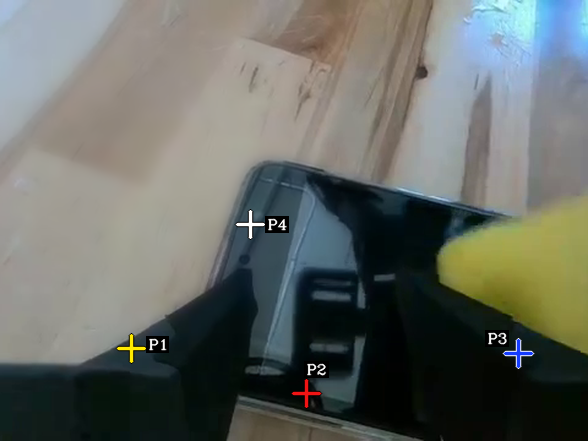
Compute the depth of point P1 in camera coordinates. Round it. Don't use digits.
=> Six centimetres
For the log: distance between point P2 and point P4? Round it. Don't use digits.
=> Five centimetres
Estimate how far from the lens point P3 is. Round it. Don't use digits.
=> Six centimetres
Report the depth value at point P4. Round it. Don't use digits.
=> Eleven centimetres
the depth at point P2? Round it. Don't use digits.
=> Ten centimetres
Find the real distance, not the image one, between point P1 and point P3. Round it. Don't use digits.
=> Six centimetres
